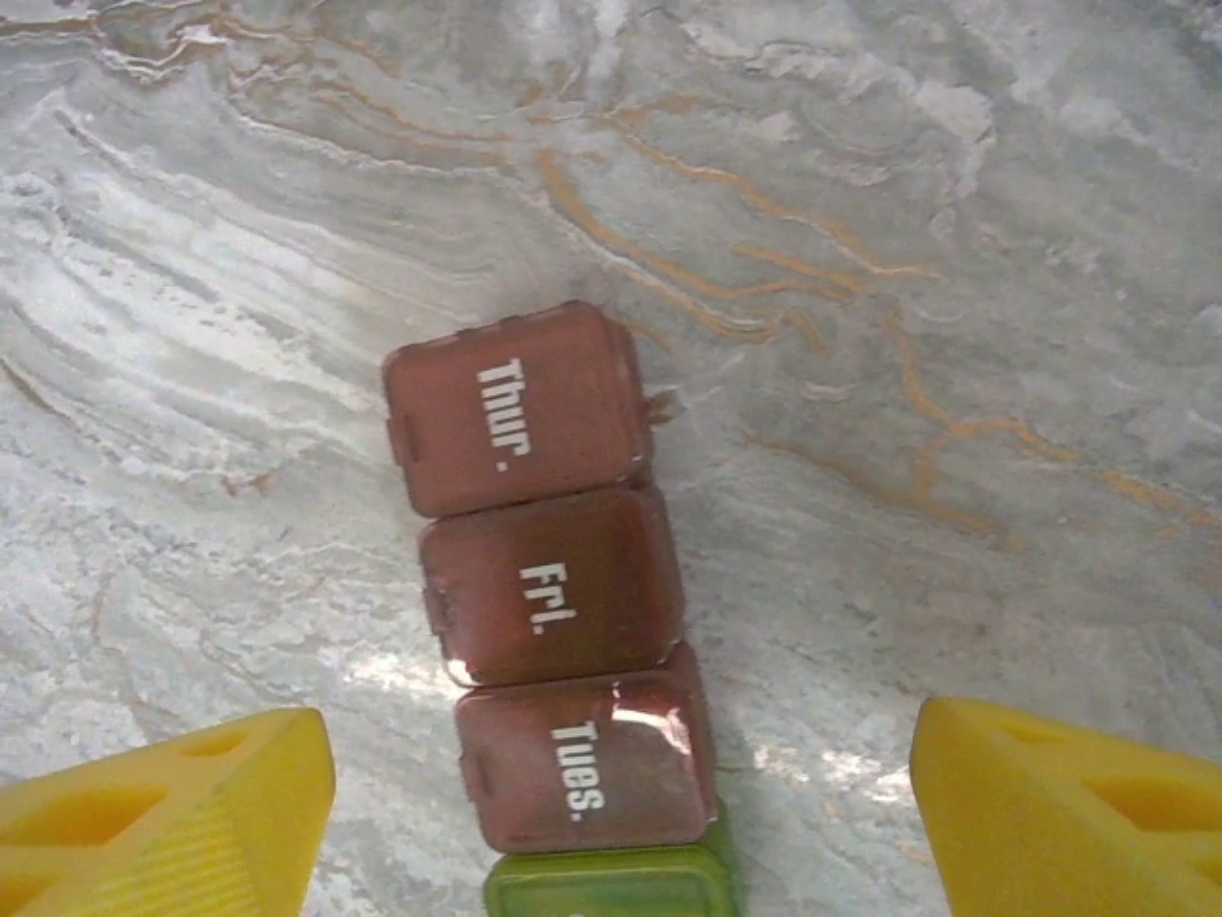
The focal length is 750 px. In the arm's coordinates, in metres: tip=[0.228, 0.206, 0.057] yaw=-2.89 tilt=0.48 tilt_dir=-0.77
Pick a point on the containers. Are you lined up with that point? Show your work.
Containers: at (556, 633)
Where the gripper would land: (658, 684)
Error right in the picture ≈ -0.016 m
Error up in the picture ≈ 0.007 m
Picture right, in the arm's axes = (cos(yaw), sin(yaw)) = (cos(-2.89), sin(-2.89)) = (-0.969, -0.249)
Picture up, in the arm's axes = (-sin(yaw), cos(yaw)) = (0.249, -0.969)
Move = error right * picture right + error up * picture up = -0.016 * (-0.969, -0.249) + 0.007 * (0.249, -0.969) = (0.017, -0.003) m
Goal = tip + move = (0.228, 0.206) + (0.017, -0.003) = (0.245, 0.203) m
Distance to move = sqrt(0.017^2 + (-0.003)^2) = 0.017 m
Lined up (within 0.02 m)? 0.017 < 0.02, so yes
